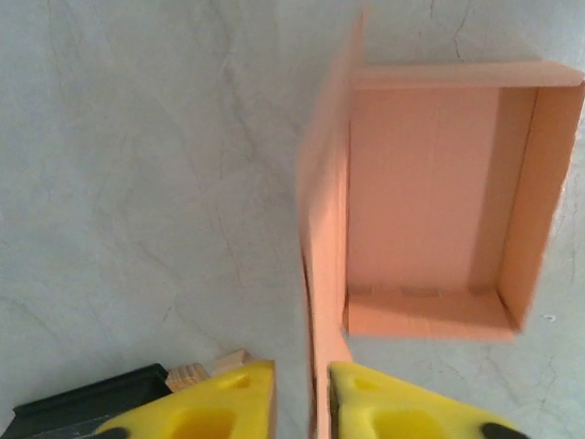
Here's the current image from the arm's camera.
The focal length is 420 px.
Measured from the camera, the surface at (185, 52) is 23.0 centimetres away.
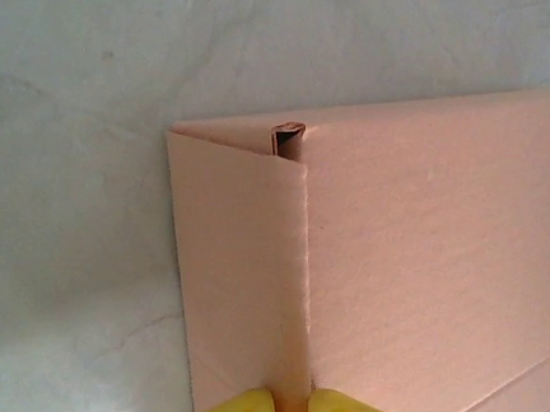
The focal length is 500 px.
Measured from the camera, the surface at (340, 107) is 12.8 centimetres away.
